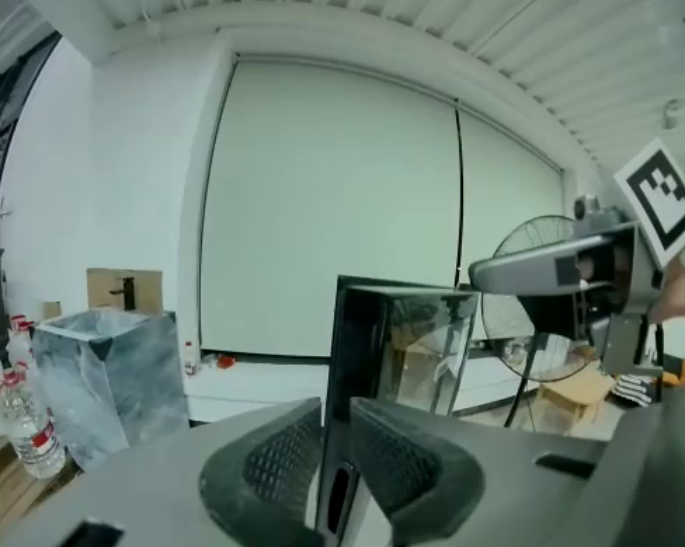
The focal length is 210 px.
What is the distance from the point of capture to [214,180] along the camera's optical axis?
3.782 ft

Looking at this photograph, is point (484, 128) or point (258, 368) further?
point (484, 128)

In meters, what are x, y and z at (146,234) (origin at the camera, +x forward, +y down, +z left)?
(0.896, -0.234, 1.053)

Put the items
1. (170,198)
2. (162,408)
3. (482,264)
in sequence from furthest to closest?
1. (170,198)
2. (162,408)
3. (482,264)

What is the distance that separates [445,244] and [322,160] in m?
1.04

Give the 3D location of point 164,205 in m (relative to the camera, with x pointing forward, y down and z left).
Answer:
(0.916, -0.387, 0.941)

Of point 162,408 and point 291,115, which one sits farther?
point 291,115

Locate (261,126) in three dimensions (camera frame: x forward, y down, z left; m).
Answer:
(1.200, -0.968, 0.511)

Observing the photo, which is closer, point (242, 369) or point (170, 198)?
point (170, 198)

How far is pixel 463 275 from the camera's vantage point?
1.55 meters

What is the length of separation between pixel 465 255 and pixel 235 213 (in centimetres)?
165.8

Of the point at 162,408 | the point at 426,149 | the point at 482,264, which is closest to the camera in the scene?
the point at 482,264

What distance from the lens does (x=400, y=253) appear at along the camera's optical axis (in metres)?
1.42

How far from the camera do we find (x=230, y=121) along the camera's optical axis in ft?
3.79

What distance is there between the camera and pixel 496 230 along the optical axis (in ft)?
5.30

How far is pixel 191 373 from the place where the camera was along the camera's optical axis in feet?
3.23

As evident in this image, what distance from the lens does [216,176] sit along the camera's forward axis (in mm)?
1155

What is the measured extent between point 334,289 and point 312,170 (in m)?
0.77

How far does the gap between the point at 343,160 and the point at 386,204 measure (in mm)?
404

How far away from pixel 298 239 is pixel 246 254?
32.9cm

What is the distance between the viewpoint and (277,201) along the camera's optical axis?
124.4 cm

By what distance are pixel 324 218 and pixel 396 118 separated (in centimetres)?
96.1

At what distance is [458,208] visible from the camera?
59.74 inches
